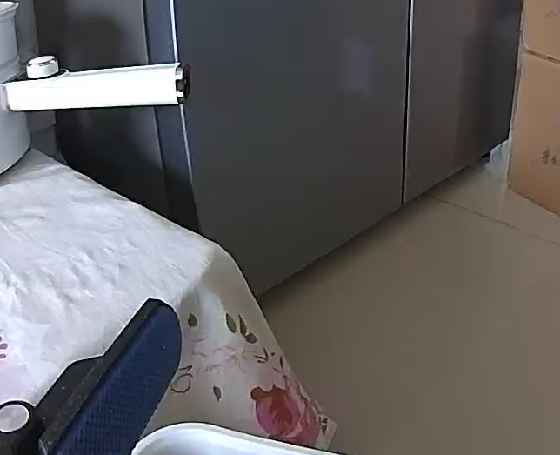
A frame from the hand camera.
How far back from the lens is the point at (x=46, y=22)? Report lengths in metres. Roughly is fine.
The point at (x=46, y=22) sits about 0.88 metres away.
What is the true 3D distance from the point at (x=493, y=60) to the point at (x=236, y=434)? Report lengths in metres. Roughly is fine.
That's roughly 0.95 metres.
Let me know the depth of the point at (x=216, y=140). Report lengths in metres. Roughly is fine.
Somewhere near 0.62 metres.
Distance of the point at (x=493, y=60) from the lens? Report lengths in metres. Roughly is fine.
1.00 metres from the camera.
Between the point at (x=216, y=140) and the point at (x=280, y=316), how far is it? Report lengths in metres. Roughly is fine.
Around 0.30 metres.
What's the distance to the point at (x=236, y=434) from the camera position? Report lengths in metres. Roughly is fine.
0.32 metres from the camera.
